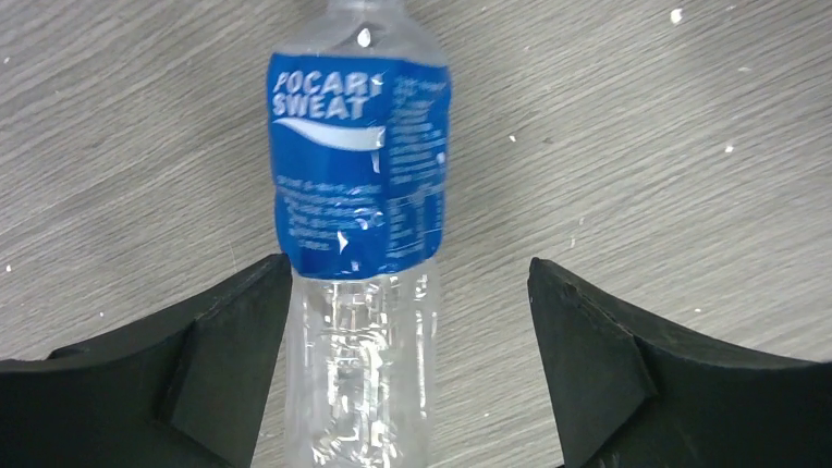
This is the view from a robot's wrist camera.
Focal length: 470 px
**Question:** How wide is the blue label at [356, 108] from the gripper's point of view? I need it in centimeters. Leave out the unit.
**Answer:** 5.6

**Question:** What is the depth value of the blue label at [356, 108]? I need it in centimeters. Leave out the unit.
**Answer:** 13.2

